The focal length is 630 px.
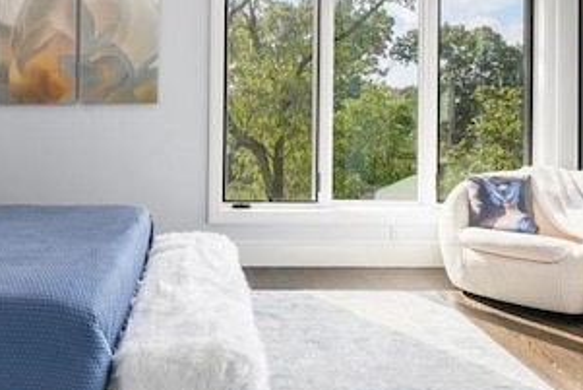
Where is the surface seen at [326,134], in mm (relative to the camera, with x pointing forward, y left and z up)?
(4652, -244, 449)

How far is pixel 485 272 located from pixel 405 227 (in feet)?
3.08

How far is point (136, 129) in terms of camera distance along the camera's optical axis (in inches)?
173

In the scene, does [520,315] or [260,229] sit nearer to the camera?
[520,315]

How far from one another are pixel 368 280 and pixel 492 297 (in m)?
0.79

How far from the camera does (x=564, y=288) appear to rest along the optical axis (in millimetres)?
3593

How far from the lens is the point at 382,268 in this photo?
15.3 ft

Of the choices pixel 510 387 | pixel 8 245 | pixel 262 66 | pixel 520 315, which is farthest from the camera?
pixel 262 66

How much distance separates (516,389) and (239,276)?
122cm

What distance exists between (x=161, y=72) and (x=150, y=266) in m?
2.11

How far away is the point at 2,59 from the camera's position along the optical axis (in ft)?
13.8

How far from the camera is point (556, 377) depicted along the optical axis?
9.64 ft

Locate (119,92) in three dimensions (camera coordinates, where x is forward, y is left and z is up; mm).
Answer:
(4309, 1222, 725)

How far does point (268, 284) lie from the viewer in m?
4.17

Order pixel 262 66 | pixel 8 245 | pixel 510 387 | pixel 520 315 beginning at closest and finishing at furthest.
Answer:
pixel 8 245 → pixel 510 387 → pixel 520 315 → pixel 262 66

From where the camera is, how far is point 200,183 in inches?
177

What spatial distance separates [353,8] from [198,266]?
8.98ft

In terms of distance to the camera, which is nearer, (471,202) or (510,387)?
(510,387)

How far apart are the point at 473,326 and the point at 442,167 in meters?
1.55

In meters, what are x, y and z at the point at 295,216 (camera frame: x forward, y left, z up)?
(4.58, -0.01, -0.14)

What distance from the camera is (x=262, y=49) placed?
14.9 ft

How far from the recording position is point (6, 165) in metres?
4.32

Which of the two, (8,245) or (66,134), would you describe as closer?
(8,245)
